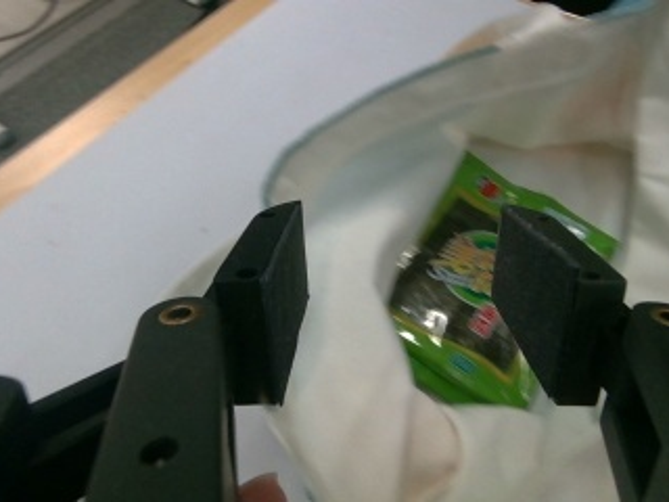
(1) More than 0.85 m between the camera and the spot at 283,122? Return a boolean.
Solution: false
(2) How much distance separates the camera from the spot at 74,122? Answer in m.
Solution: The spot at 74,122 sits about 0.391 m away.
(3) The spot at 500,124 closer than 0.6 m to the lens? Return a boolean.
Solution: true
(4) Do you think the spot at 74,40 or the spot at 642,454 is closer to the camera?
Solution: The spot at 642,454, by the look of it.
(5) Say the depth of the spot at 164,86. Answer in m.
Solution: Close to 0.382 m.
